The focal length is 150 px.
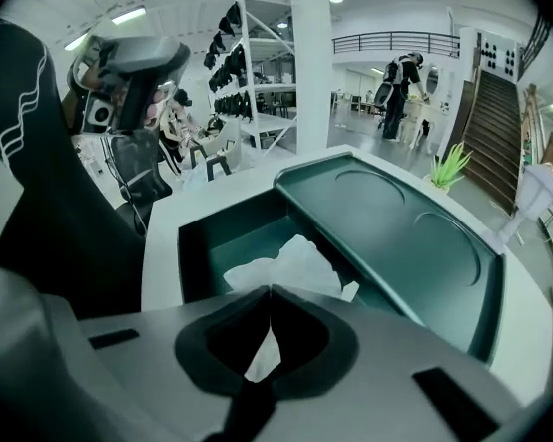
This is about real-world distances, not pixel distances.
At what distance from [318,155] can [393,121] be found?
2.719 m

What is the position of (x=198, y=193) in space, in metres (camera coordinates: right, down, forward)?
(-0.170, -0.060, 0.300)

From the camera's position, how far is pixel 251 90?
0.969 meters

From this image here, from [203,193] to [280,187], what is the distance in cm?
21.4

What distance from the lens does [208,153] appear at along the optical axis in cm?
112.4

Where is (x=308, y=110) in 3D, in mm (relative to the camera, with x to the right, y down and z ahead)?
(306, -1014, 1170)

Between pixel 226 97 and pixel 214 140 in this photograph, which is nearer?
pixel 214 140

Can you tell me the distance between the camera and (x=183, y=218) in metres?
0.249

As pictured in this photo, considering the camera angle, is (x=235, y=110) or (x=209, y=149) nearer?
(x=209, y=149)

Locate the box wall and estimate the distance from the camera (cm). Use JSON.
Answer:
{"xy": [202, 249], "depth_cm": 18.0}

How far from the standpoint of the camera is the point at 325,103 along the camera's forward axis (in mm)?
1123

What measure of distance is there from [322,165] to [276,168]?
0.641 feet

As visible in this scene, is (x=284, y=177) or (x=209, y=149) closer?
(x=284, y=177)

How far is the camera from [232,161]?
0.912m

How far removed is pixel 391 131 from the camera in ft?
6.435

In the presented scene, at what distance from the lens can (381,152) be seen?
5.715ft

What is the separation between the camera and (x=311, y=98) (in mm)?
1079

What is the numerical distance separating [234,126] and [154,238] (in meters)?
0.963

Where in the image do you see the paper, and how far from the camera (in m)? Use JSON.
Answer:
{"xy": [291, 264], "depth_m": 0.129}
